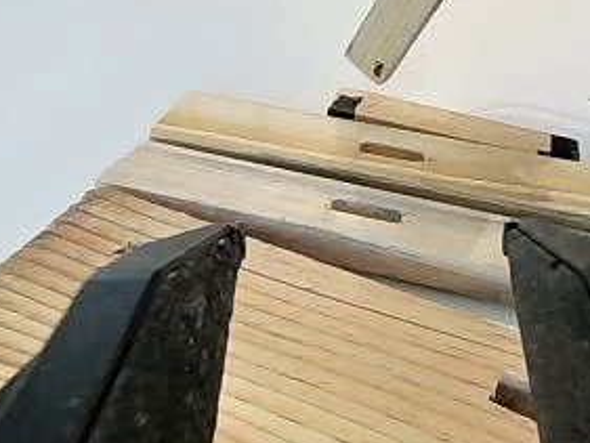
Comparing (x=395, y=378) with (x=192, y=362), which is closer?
(x=192, y=362)

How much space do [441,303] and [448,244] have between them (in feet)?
0.079

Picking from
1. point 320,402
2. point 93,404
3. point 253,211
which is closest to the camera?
point 93,404

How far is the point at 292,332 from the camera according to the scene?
0.214 metres

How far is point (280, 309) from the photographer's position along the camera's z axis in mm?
221

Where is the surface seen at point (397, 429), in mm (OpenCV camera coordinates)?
(31, 62, 189)

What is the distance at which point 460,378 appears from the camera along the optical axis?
203 millimetres

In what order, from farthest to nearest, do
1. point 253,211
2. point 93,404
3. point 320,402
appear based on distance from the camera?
point 253,211, point 320,402, point 93,404

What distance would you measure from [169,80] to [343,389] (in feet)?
0.736

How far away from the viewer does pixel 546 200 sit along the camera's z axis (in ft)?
0.882

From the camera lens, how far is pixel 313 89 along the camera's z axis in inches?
14.16

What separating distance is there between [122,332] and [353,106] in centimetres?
27.0

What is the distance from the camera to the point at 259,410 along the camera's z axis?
0.193 metres

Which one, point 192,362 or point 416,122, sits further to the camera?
point 416,122

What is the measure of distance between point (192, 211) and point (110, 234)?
0.035 m

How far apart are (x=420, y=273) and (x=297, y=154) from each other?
8.1cm

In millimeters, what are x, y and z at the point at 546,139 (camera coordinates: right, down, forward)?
(130, -42, 316)

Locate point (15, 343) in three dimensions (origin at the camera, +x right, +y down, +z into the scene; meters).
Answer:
(-0.086, 0.037, 0.208)

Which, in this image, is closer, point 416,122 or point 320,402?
point 320,402

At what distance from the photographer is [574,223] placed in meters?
0.264

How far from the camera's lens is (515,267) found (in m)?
0.093

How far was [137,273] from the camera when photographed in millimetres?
78
